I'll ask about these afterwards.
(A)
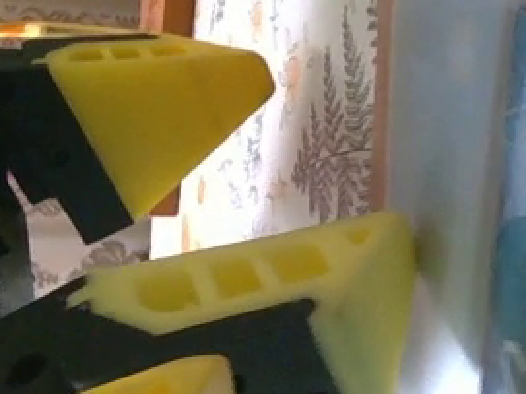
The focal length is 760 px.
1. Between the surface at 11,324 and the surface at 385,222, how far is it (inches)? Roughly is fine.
3
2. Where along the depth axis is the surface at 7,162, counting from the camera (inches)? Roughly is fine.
9
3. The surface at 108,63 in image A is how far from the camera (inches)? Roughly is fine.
9
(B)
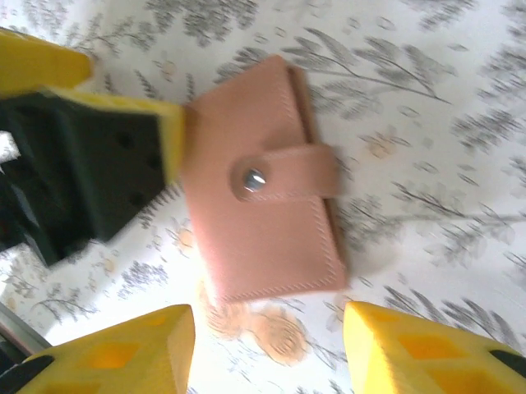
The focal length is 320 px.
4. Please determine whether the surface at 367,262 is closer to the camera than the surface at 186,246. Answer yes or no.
yes
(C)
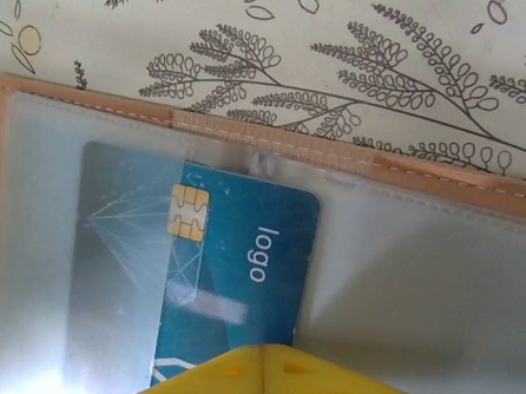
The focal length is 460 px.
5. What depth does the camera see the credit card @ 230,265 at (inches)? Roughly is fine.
4
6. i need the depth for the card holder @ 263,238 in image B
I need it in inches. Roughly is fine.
6
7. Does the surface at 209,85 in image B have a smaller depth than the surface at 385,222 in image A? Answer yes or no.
no
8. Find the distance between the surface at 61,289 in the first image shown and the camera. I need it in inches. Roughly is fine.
5
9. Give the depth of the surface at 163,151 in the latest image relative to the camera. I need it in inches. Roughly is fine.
4
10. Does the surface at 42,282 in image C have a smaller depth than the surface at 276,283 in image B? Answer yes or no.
yes
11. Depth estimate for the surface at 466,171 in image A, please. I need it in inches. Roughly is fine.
5
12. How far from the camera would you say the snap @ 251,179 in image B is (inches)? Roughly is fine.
6
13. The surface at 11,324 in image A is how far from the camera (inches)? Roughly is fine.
5
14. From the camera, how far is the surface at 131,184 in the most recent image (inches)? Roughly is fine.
4
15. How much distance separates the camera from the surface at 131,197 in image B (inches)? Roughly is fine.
5
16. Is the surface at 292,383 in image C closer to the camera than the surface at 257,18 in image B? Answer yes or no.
yes
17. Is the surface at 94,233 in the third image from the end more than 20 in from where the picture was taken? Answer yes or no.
no
